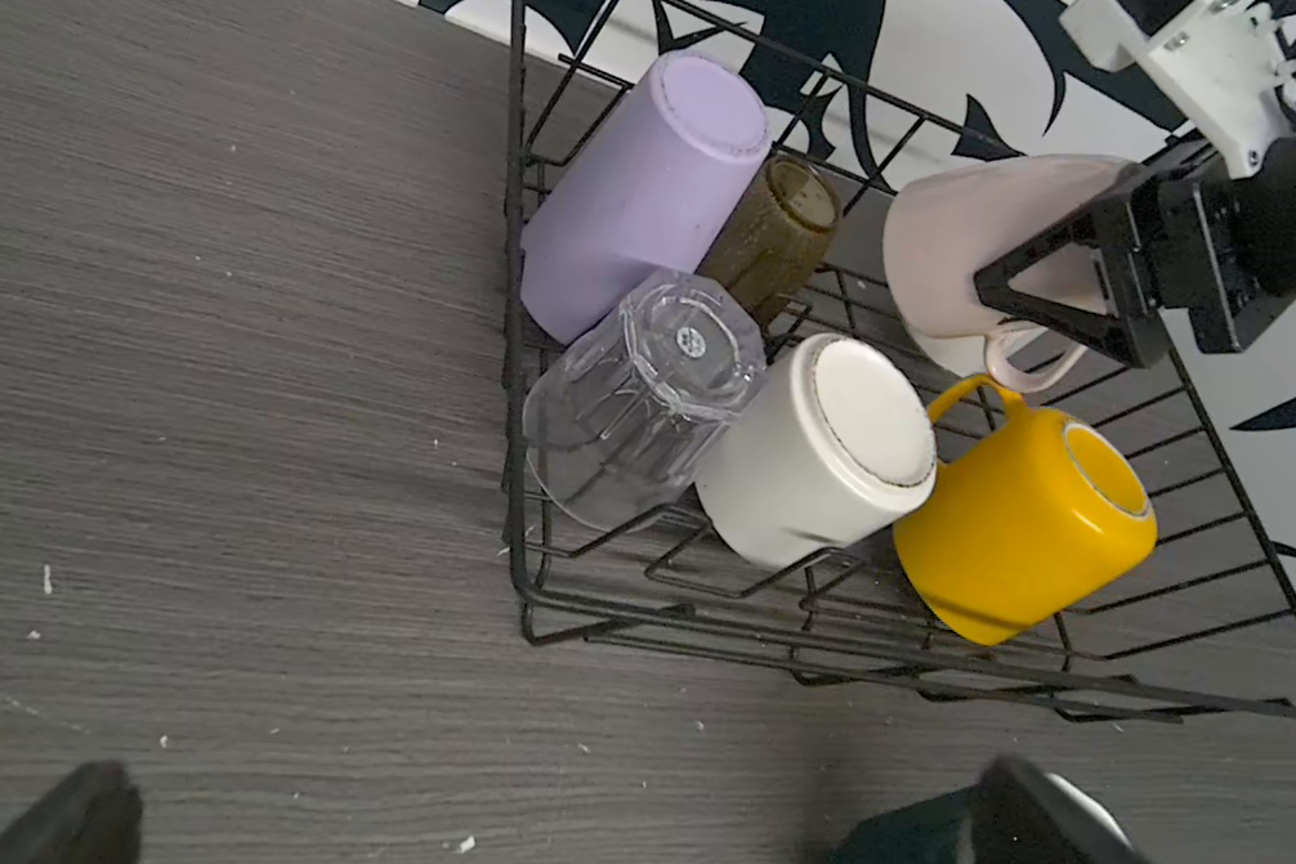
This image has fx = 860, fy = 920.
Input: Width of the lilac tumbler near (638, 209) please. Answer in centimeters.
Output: 7.0 centimeters
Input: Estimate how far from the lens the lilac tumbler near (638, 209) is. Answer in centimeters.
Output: 37.6 centimeters
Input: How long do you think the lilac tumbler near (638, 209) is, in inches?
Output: 5.6 inches
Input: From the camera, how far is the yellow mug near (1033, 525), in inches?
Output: 15.8 inches
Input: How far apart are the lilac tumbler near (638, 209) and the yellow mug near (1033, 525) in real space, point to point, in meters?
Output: 0.231 meters
